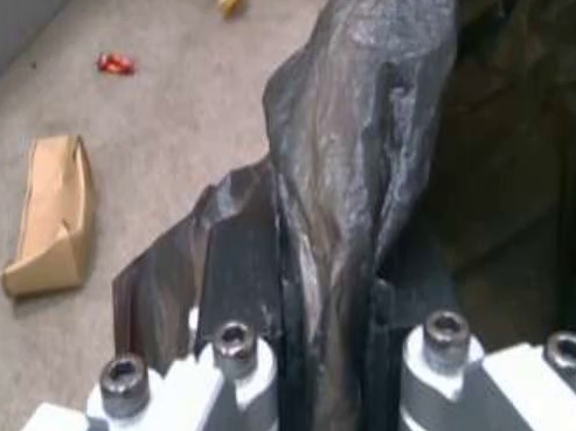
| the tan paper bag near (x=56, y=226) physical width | 8.3 centimeters. |
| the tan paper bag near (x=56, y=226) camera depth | 65.6 centimeters. |
